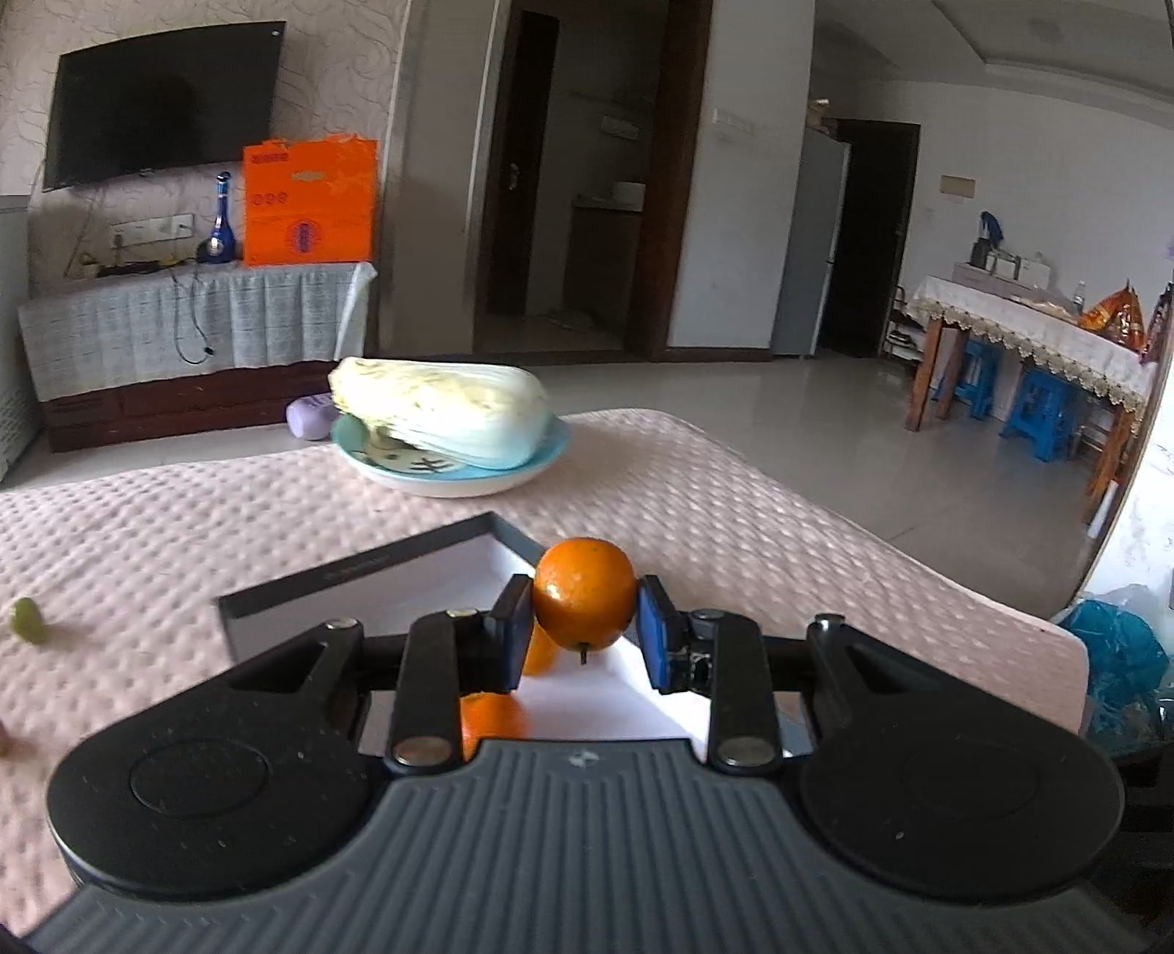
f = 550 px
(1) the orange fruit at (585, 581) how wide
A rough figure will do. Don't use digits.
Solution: twenty-nine millimetres
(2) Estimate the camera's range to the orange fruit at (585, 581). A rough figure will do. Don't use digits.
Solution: one hundred thirty-seven millimetres
